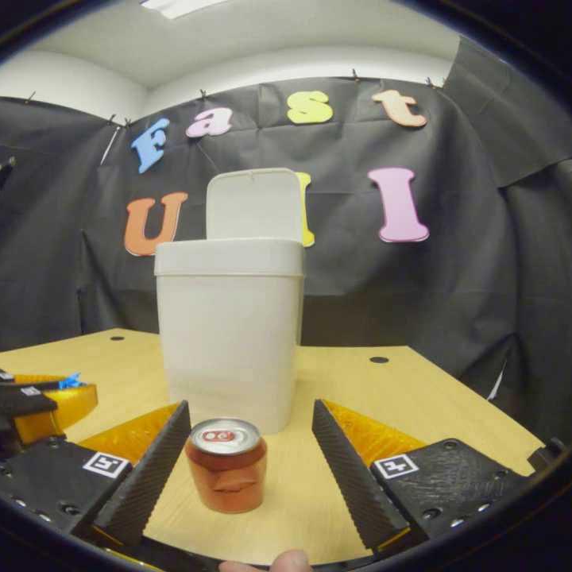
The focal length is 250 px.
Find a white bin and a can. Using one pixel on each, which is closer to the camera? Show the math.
White bin: at (229, 275), depth ≈ 28.8 cm
Can: at (226, 447), depth ≈ 16.5 cm
Compare the depths: 16.5 < 28.8
Closer to the camera: can
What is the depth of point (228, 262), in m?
0.287
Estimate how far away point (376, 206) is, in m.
0.695
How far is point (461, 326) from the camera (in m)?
0.621
